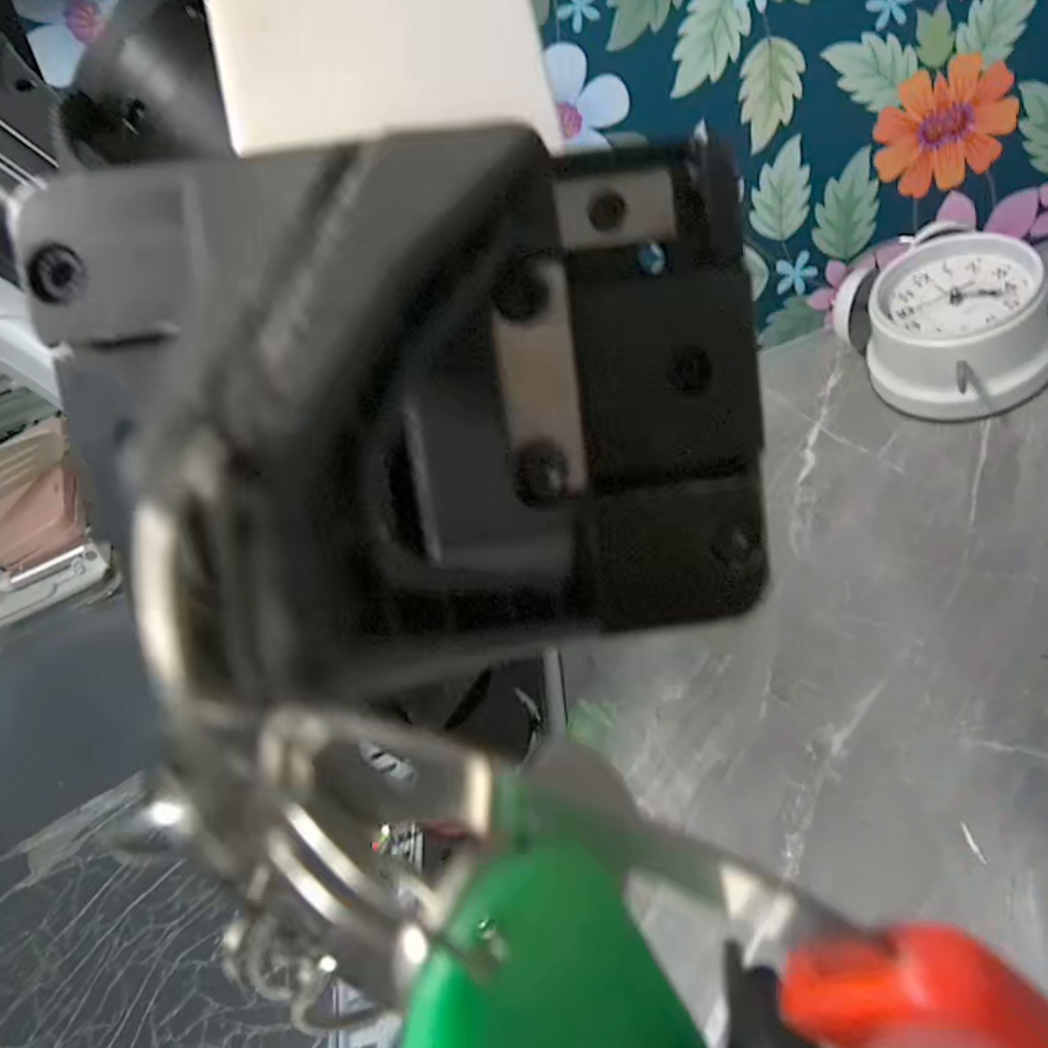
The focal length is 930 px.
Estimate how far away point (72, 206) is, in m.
0.125
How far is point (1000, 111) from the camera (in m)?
0.666
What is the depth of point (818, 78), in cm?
63.8
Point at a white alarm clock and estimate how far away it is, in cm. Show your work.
Pixel: (952, 323)
Edge pixels: (910, 245), (1006, 409)
Size in pixels = √((1006 - 910)² + (409 - 245)²) = 190 px
Actual size ≈ 12.2 cm
Distance from the camera = focal length · actual size / size in pixels = 930 · 12.2 / 190 = 59.7 cm
